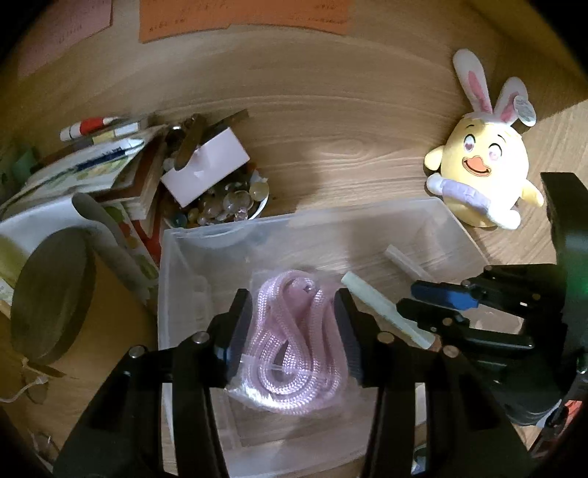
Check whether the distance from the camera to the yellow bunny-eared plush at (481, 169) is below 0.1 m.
no

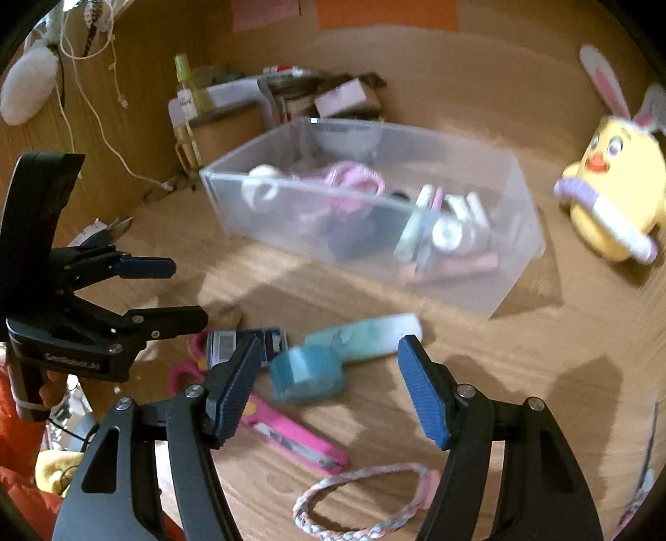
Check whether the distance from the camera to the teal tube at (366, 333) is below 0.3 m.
yes

